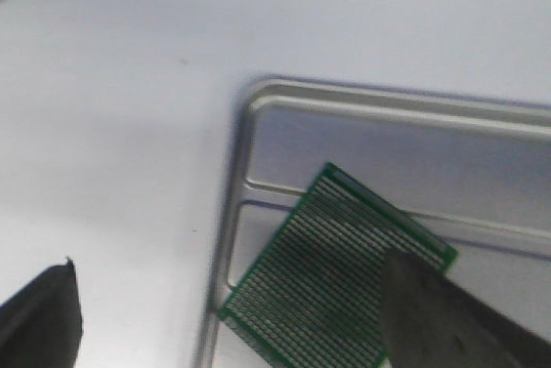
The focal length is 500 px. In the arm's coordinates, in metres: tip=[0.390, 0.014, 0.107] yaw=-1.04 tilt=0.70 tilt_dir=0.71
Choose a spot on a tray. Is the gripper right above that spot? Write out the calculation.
Tray: pixel (387, 104)
Spot straight below the gripper: (268, 311)
Error right in the picture ≈ 0.056 m
Error up in the picture ≈ 0.083 m
Picture right, in the arm's axes = (cos(yaw), sin(yaw)) = (cos(-1.04), sin(-1.04)) = (0.506, -0.862)
Picture up, in the arm's axes = (-sin(yaw), cos(yaw)) = (0.862, 0.506)
Move = error right · picture right + error up · picture up = 0.056 · (0.506, -0.862) + 0.083 · (0.862, 0.506) = (0.100, -0.006) m
Target = tip + move = (0.390, 0.014) + (0.100, -0.006) = (0.490, 0.008) m
Length of the move = √(0.100² + (-0.006)²) = 0.100 m
Lined up (within 0.02 m)? 0.100 ≥ 0.02, so no
